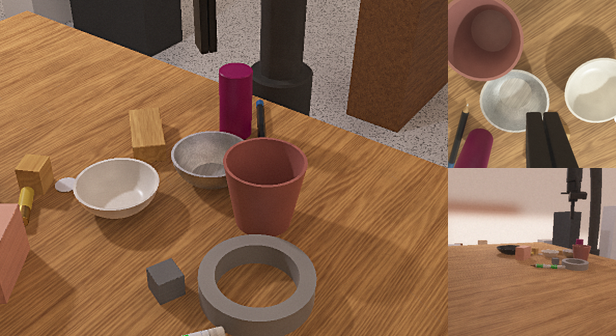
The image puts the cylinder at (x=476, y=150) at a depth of 26.9 cm.
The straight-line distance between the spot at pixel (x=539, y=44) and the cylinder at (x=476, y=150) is 16.0 cm.
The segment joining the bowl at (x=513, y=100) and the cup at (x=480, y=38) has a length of 9.6 cm.
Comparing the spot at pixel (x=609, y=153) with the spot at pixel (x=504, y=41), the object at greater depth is the spot at pixel (x=609, y=153).
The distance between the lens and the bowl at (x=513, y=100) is 29.7 cm.
